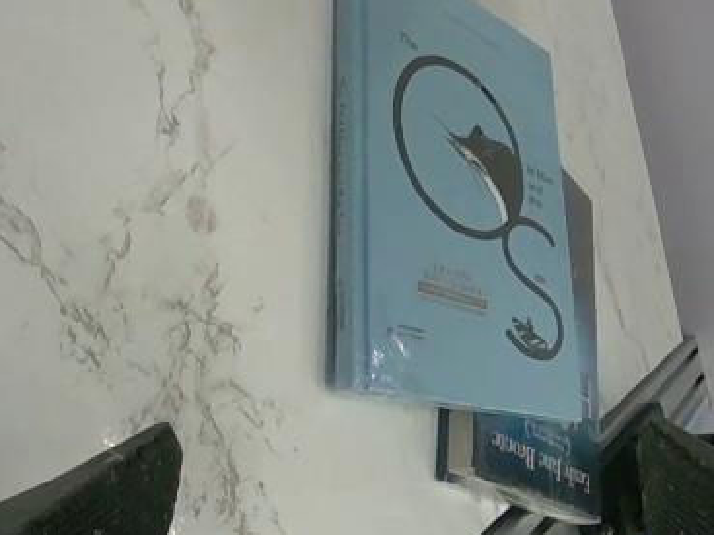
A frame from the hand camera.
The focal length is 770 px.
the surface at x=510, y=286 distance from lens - 35.9 cm.
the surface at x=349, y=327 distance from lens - 29.2 cm.
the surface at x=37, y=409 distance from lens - 20.0 cm.
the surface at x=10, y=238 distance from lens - 20.5 cm.
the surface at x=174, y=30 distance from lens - 26.9 cm.
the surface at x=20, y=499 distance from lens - 10.7 cm.
